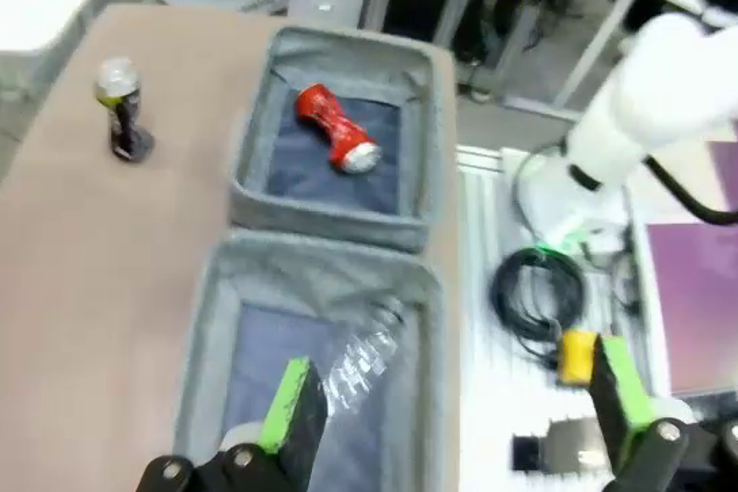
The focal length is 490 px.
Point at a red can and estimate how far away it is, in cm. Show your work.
Pixel: (357, 153)
Endpoints: (301, 94), (369, 170)
Size in pixels = sqrt((369 - 301)^2 + (170 - 94)^2) = 102 px
Real size: about 12.8 cm
Depth = focal length * real size / size in pixels = 490 * 12.8 / 102 = 61.5 cm
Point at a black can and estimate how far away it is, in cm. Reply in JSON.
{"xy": [118, 87], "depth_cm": 46.4}
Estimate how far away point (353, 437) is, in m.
0.45
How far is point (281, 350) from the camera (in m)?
0.48
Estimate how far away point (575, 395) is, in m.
0.67
